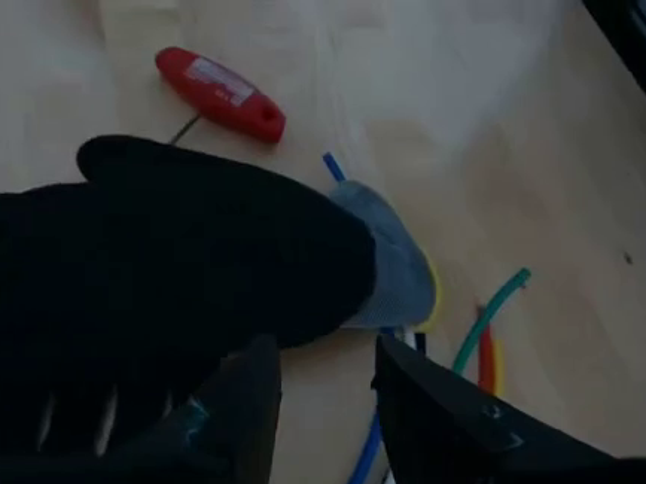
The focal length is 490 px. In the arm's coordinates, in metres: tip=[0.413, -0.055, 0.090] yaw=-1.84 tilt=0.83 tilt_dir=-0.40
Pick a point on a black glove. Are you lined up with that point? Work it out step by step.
Black glove: pixel (98, 282)
Spot straight below the gripper: (273, 423)
Gap right in the picture ≈ -0.067 m
Gap up in the picture ≈ 0.039 m
Picture right, in the arm's axes = (cos(yaw), sin(yaw)) = (cos(-1.84), sin(-1.84)) = (-0.266, -0.964)
Picture up, in the arm's axes = (-sin(yaw), cos(yaw)) = (0.964, -0.266)
Move = gap right · picture right + gap up · picture up = -0.067 · (-0.266, -0.964) + 0.039 · (0.964, -0.266) = (0.055, 0.054) m
Goal = tip + move = (0.413, -0.055) + (0.055, 0.054) = (0.468, -0.001) m
Length of the move = √(0.055² + 0.054²) = 0.077 m
Lined up (within 0.02 m)? 0.077 ≥ 0.02, so no
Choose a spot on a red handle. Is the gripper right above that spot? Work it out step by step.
Red handle: pixel (218, 91)
Spot straight below the gripper: (273, 423)
Gap right in the picture ≈ -0.033 m
Gap up in the picture ≈ 0.157 m
Picture right, in the arm's axes = (cos(yaw), sin(yaw)) = (cos(-1.84), sin(-1.84)) = (-0.266, -0.964)
Picture up, in the arm's axes = (-sin(yaw), cos(yaw)) = (0.964, -0.266)
Move = gap right · picture right + gap up · picture up = -0.033 · (-0.266, -0.964) + 0.157 · (0.964, -0.266) = (0.160, -0.010) m
Goal = tip + move = (0.413, -0.055) + (0.160, -0.010) = (0.573, -0.065) m
Length of the move = √(0.160² + (-0.010)²) = 0.160 m
Lined up (within 0.02 m)? 0.160 ≥ 0.02, so no
